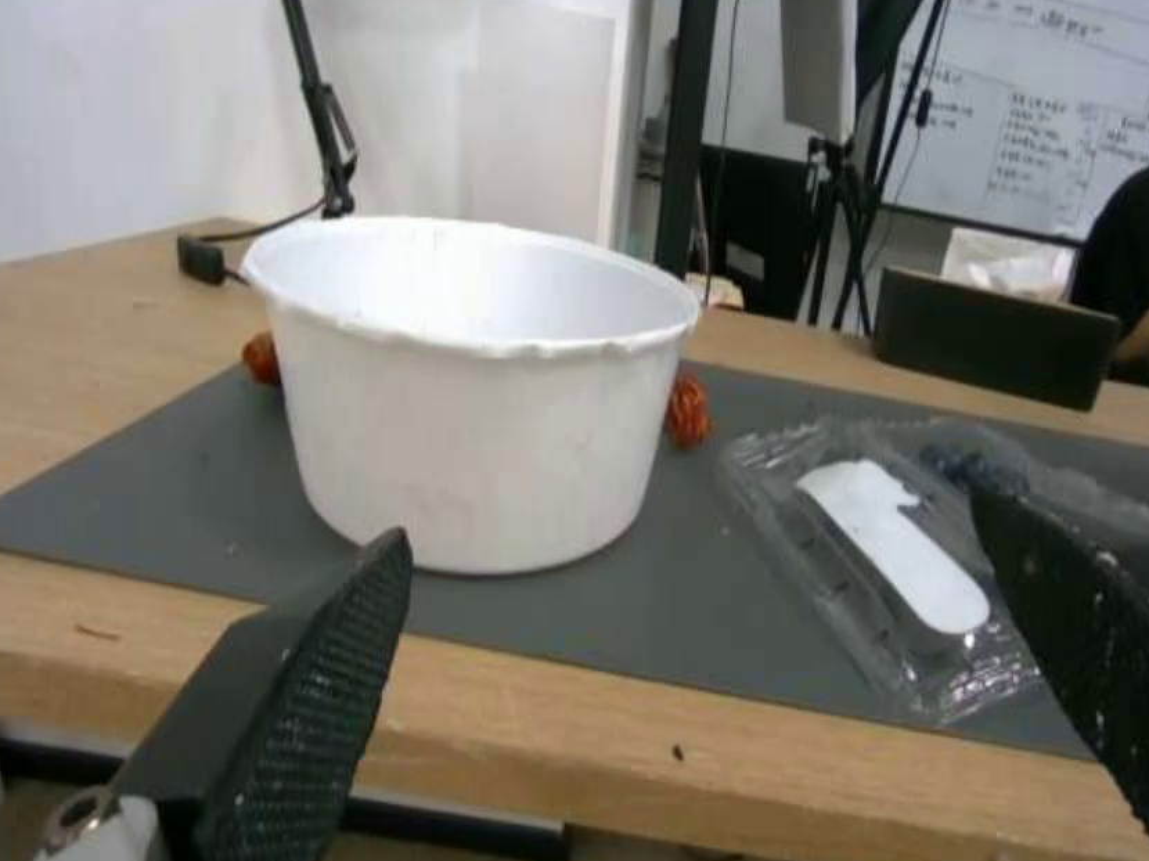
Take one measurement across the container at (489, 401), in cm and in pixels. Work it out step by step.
Real size ~ 17.7 cm
Edge pixels: (280, 362), (659, 434)
Apparent size = sqrt((659 - 280)**2 + (434 - 362)**2) = 386 px
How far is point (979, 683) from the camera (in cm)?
28.6
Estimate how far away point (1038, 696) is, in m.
0.295
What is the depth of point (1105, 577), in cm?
8.8
